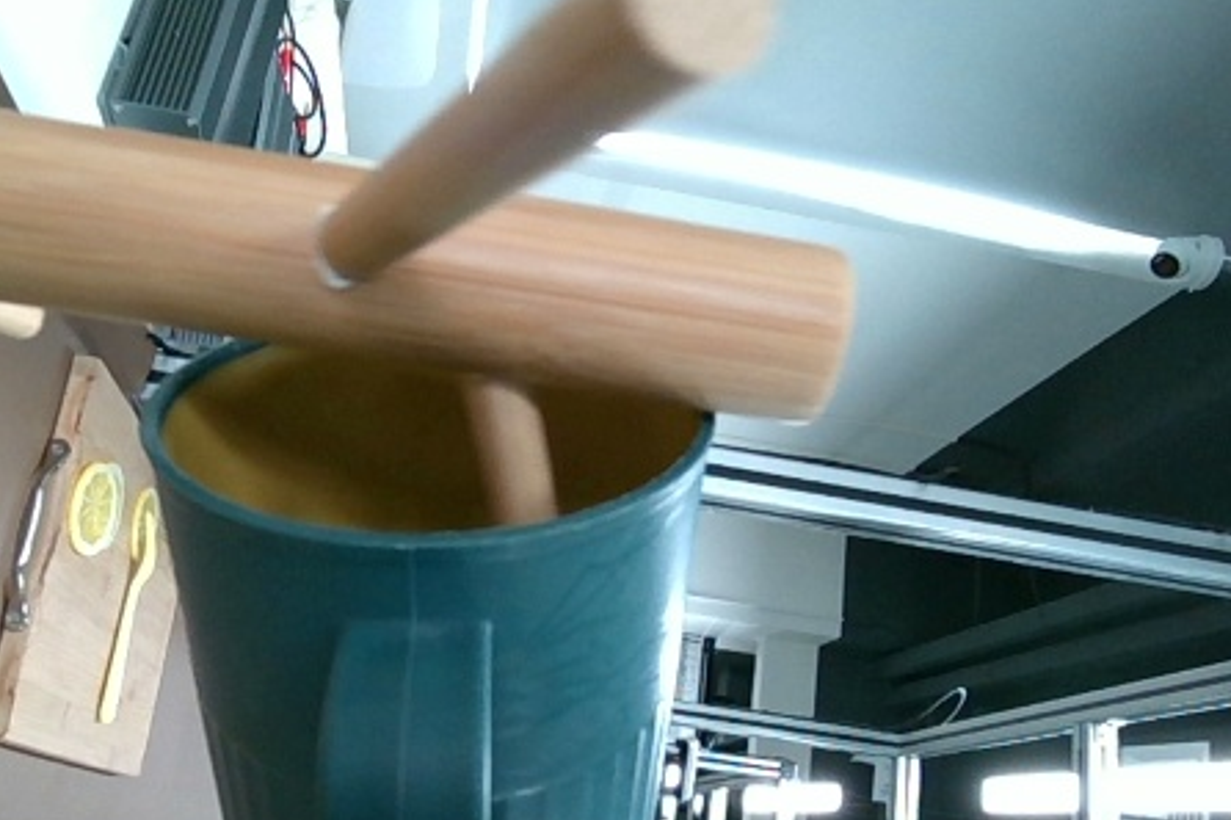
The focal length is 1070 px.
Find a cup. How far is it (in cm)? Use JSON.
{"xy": [437, 686], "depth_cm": 12.6}
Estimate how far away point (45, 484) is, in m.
0.628
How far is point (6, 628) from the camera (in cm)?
61.0
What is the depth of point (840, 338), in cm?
13.4
